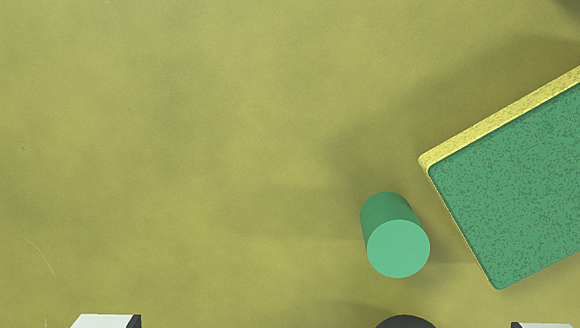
1. Camera-to-sponge at (536, 174) range? Report lengths in centimetres. Round it. Spell it out.
twenty centimetres
2. Between the sponge at (536, 174) and the cylinder at (393, 236), what's the distance? Report lengths in centimetres. Round it. Spell it out.
seven centimetres
3. The spot at (13, 76) and the spot at (476, 89): distance? Report lengths in centimetres. Round it. Spell it out.
twenty-two centimetres
4. Can you see whether the cylinder at (393, 236) or the spot at (135, 112) is farther from the camera?
the spot at (135, 112)
5. How far off is the spot at (476, 89) from whoever took this picture? Report lengths in centimetres. Round it. Spell it out.
twenty-two centimetres
6. Range to the spot at (369, 160)? Report lengths in centimetres. Round it. Spell it out.
twenty-three centimetres
7. What depth would a depth sensor at the camera report for the spot at (181, 20)? Report lengths in centimetres. Round it. Spell it out.
twenty-two centimetres
